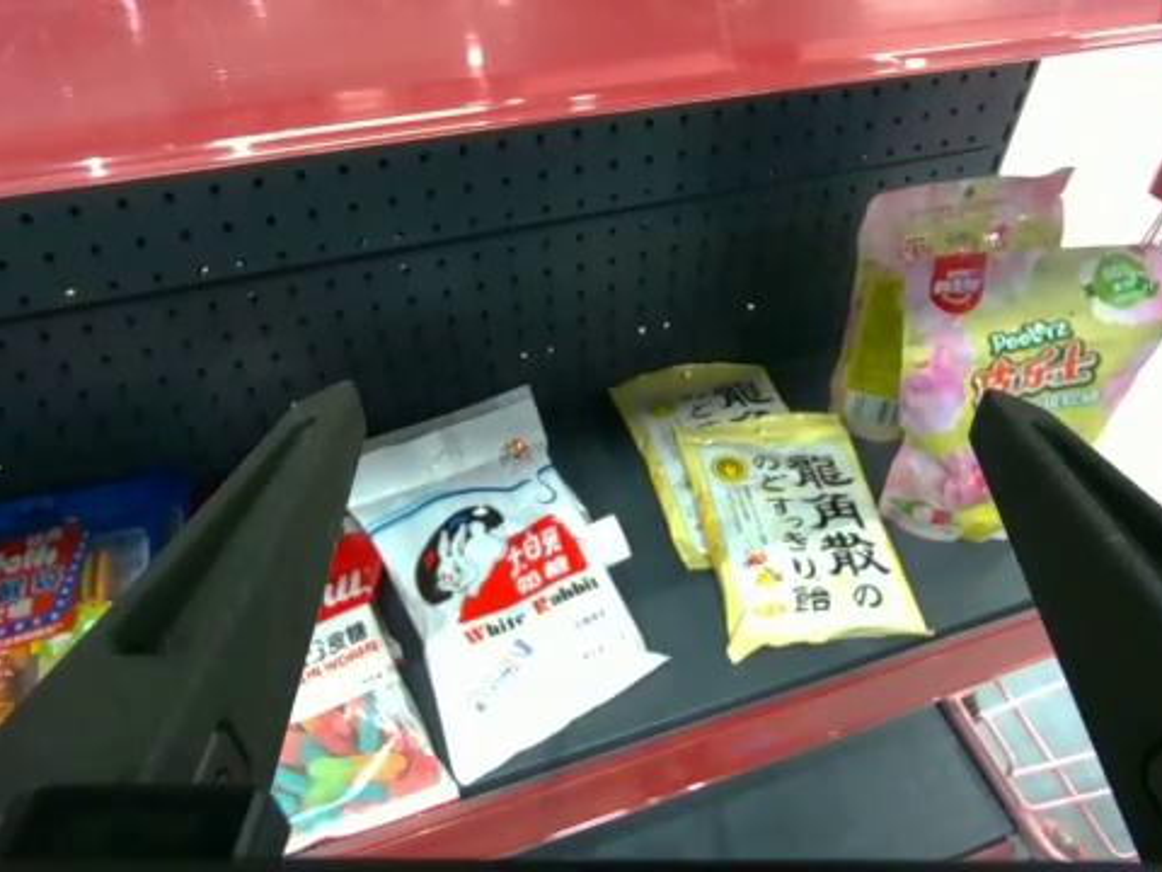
To pick up the yellow-printed packet near 812,572, how wide is it across (cm)?
About 12.5 cm

What depth would a depth sensor at the camera report for the yellow-printed packet near 812,572 (cm)?
About 52.2 cm

